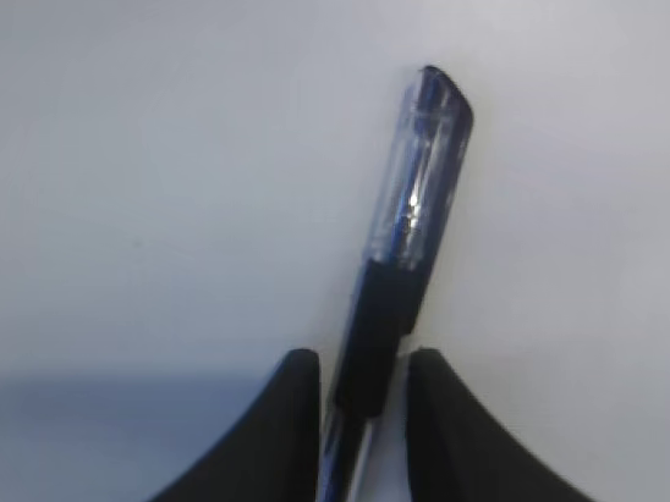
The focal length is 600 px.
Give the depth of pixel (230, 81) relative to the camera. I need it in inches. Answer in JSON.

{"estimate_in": 4.7}

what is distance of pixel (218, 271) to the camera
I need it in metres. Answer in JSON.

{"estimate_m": 0.122}

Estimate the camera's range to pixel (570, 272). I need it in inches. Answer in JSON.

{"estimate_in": 4.8}

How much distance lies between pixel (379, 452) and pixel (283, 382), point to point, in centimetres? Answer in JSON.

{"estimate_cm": 2.9}

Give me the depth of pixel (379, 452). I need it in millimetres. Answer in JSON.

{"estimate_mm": 119}

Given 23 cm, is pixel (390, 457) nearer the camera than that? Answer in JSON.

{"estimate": true}

